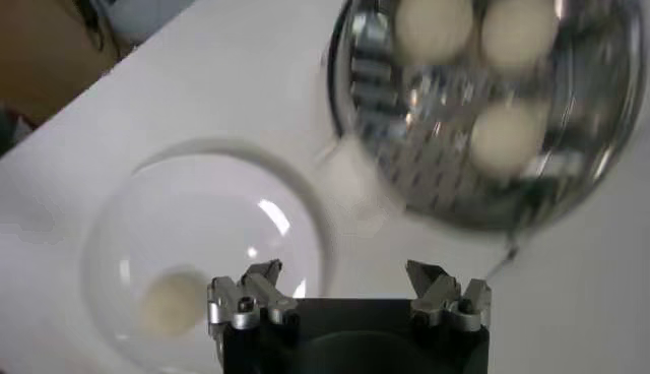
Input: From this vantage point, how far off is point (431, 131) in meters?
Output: Roughly 0.357 m.
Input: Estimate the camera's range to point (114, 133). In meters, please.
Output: It's roughly 0.428 m from the lens.
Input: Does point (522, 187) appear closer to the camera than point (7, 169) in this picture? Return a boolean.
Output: True
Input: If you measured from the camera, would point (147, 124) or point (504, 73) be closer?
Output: Point (504, 73) is closer.
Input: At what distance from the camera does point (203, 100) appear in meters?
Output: 0.443 m from the camera.
